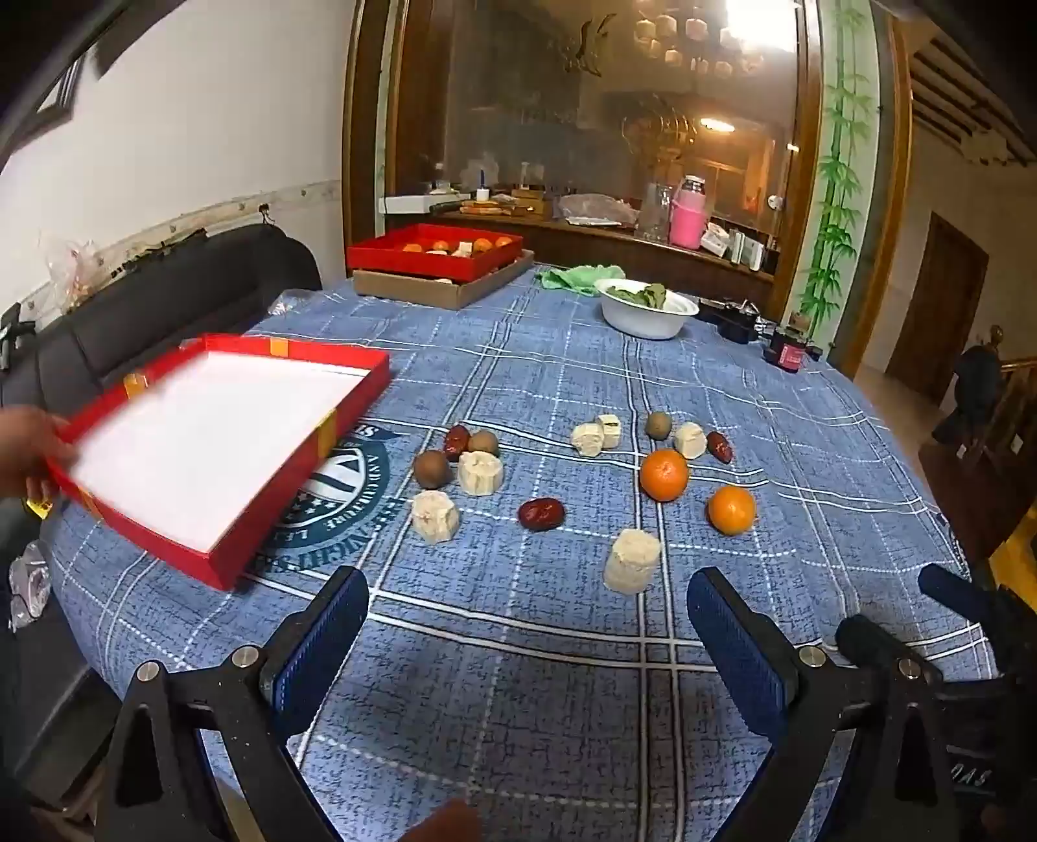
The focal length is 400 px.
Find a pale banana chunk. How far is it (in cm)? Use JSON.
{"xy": [480, 471], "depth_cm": 25.3}
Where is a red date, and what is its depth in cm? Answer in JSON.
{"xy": [545, 513], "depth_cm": 23.1}
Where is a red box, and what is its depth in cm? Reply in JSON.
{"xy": [221, 565], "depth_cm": 15.3}
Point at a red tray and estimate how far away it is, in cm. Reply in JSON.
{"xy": [383, 252], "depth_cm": 53.9}
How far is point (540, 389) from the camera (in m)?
0.37
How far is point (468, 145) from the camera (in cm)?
105.6
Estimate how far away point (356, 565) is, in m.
0.20
